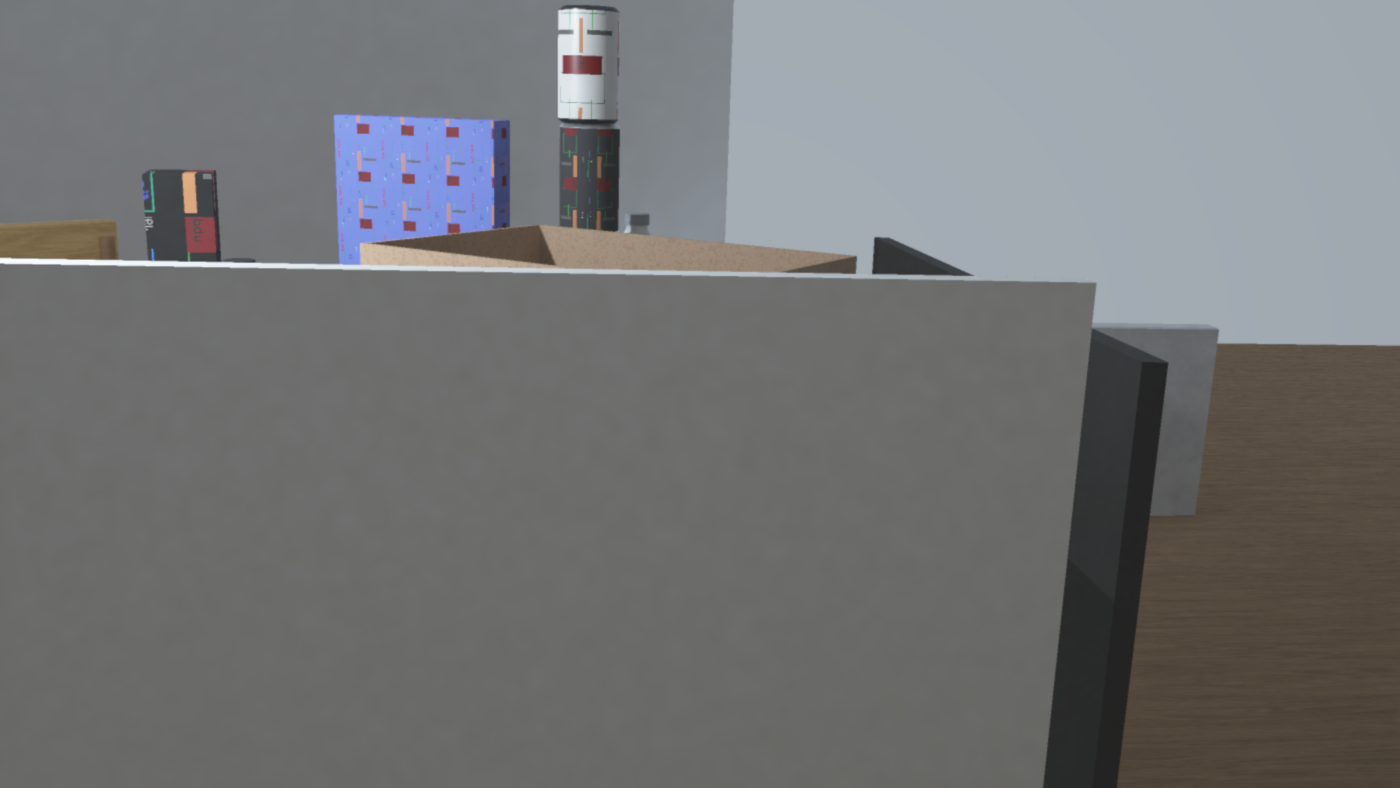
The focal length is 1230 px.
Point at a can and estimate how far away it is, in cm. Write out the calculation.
Position in the image: (588, 64)
Endpoints: (558, 64), (618, 64)
Size in the image = 618 - 558 = 60 px
Actual size ≈ 6.4 cm
Depth = focal length × actual size / size in the image = 1230 × 6.4 / 60 = 131.2 cm
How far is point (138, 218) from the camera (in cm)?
447.6
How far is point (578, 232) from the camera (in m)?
1.32
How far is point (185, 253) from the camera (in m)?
1.30
